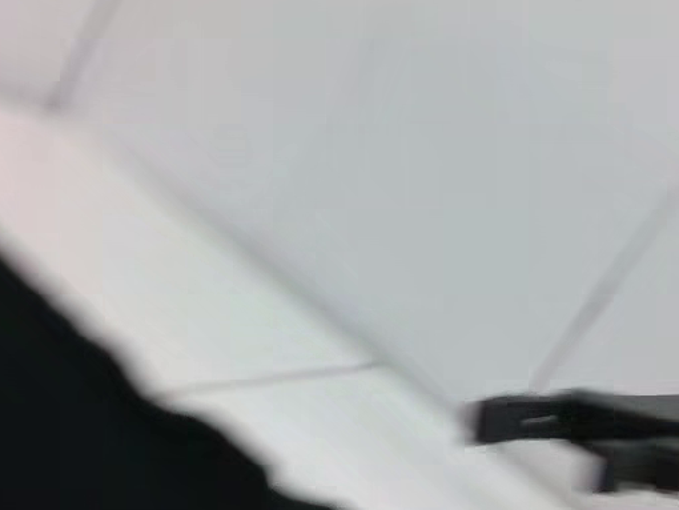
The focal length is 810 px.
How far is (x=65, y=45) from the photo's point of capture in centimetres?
108.5

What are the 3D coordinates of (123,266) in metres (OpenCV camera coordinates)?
(-0.190, 0.011, 0.718)

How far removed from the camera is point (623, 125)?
0.839 meters

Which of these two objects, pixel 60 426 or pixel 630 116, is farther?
pixel 630 116

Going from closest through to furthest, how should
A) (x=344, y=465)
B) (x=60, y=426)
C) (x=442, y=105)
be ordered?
(x=60, y=426), (x=344, y=465), (x=442, y=105)

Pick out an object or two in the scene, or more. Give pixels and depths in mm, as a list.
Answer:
- white paneled wall [465,113]: 913 mm

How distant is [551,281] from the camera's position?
862mm

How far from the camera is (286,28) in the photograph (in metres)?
1.018

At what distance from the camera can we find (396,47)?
95.4 cm

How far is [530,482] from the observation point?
0.798m

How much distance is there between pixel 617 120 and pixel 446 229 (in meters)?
0.211

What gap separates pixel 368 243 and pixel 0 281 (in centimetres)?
47.4

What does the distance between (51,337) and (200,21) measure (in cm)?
64.7

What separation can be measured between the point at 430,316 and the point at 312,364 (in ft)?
0.665

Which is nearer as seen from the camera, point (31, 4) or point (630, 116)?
point (630, 116)

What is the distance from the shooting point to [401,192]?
0.941 meters

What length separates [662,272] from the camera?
81.6 cm

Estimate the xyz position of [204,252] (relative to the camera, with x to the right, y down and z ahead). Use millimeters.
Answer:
(-146, -3, 880)
